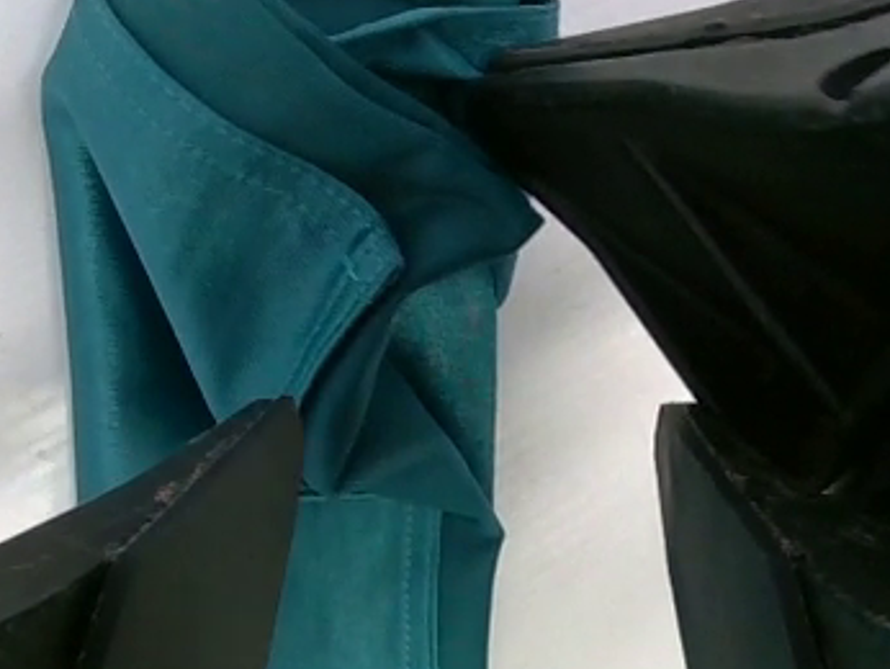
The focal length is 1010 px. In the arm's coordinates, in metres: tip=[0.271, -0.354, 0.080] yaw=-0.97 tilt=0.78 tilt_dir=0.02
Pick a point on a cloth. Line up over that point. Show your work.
Cloth: pixel (279, 230)
Where the gripper would land: (387, 356)
Error right in the image ≈ -0.020 m
Error up in the image ≈ 0.026 m
Image right, in the arm's axes = (cos(yaw), sin(yaw)) = (cos(-0.97), sin(-0.97)) = (0.565, -0.825)
Image up, in the arm's axes = (-sin(yaw), cos(yaw)) = (0.825, 0.565)
Move = error right × image right + error up × image up = -0.020 × (0.565, -0.825) + 0.026 × (0.825, 0.565) = (0.010, 0.031) m
Goal = tip + move = (0.271, -0.354) + (0.010, 0.031) = (0.281, -0.323) m
Distance to move = √(0.010² + 0.031²) = 0.033 m
Lined up to begin with (within 0.02 m)? 0.033 ≥ 0.02, so no
